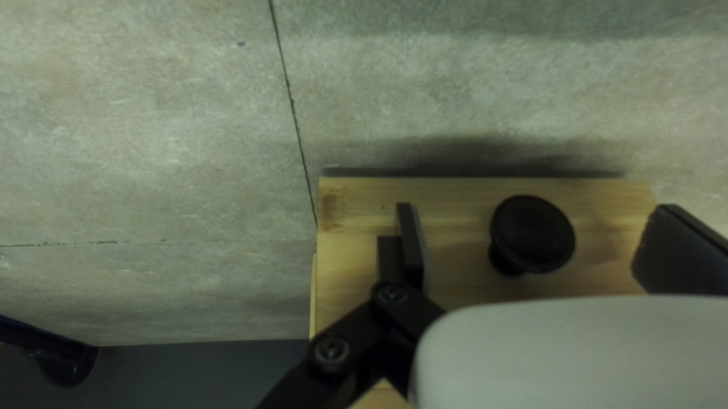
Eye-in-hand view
How wide do my fingers need to spread to hold the black knob? Reply in plain English. Answer: Something like 3.3 cm.
Depth reading at the black knob? Reply in plain English. Answer: Roughly 15.5 cm from the viewpoint.
